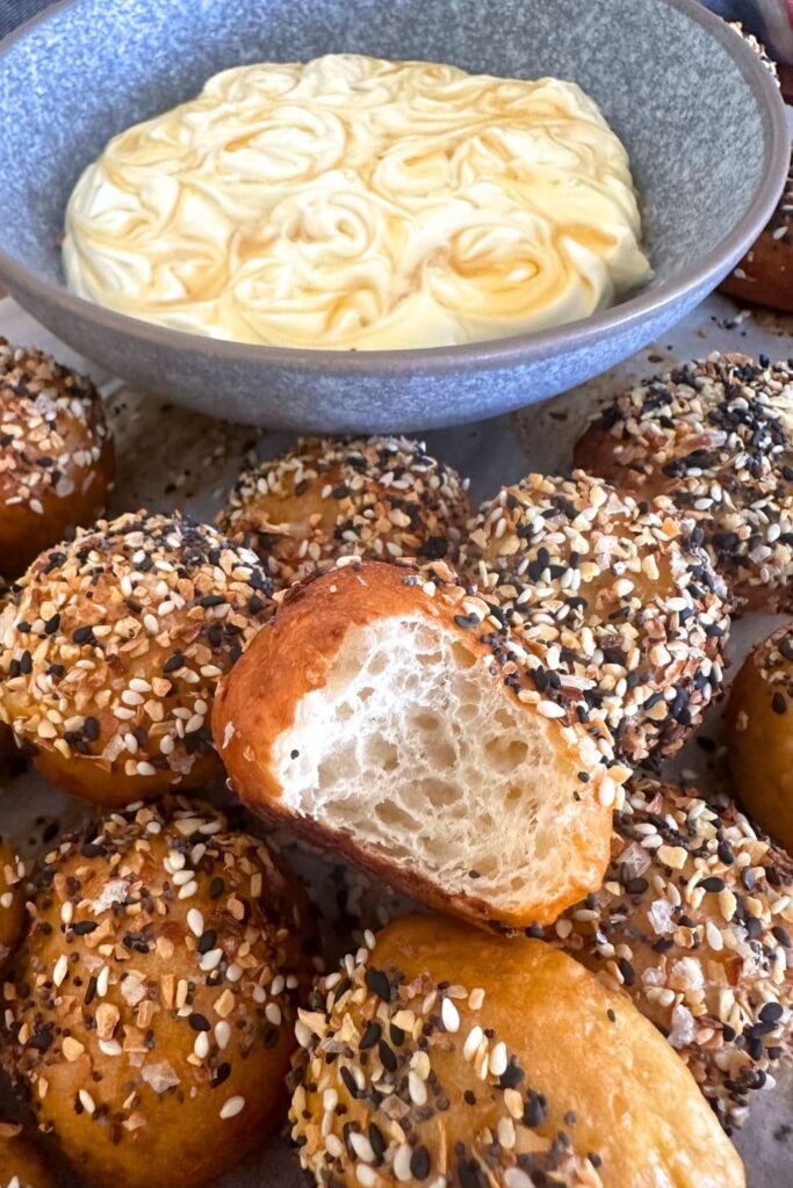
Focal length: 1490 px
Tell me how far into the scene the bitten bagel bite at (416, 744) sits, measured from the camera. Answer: Around 0.195 m.
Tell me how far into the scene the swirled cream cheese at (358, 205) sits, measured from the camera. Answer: Around 0.276 m.
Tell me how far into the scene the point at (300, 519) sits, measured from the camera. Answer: Around 0.246 m.
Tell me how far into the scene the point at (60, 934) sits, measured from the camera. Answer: Around 0.202 m.
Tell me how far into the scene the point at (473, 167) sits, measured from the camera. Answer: Around 0.287 m.
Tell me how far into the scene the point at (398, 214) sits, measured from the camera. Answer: Around 0.277 m.
